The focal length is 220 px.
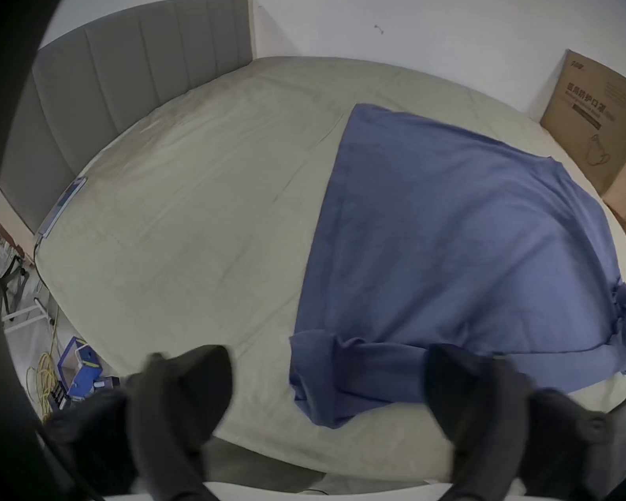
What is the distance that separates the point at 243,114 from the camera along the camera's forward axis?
1.153ft

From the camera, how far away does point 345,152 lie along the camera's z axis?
0.267 meters

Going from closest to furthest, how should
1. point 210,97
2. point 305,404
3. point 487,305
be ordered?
point 305,404 → point 487,305 → point 210,97

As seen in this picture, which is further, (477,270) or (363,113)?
(363,113)

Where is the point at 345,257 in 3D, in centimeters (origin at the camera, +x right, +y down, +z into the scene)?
(2.6, 0.6, 18.1)

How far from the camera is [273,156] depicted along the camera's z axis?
0.266 metres

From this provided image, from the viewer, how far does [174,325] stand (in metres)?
0.149

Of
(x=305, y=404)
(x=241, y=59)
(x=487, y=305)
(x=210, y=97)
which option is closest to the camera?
(x=305, y=404)

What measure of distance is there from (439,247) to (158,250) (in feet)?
0.886

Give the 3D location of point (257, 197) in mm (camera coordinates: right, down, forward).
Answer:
(-58, -54, 223)

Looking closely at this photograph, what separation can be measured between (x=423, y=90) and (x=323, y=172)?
1.761 feet

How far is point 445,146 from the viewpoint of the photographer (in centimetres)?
28.9

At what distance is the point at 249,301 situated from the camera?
0.161 meters

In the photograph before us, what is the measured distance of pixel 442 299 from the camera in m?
0.154

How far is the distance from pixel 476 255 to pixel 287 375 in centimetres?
19.5

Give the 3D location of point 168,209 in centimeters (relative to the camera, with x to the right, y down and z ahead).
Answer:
(-16.6, -4.5, 22.0)

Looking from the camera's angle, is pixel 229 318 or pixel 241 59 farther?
pixel 241 59

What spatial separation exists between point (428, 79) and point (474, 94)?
0.211 meters

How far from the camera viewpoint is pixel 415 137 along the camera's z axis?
29.9cm

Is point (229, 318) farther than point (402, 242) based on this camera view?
No

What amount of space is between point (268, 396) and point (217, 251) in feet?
0.411

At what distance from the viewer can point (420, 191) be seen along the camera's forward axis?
226 millimetres

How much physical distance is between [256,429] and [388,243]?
17.6 centimetres
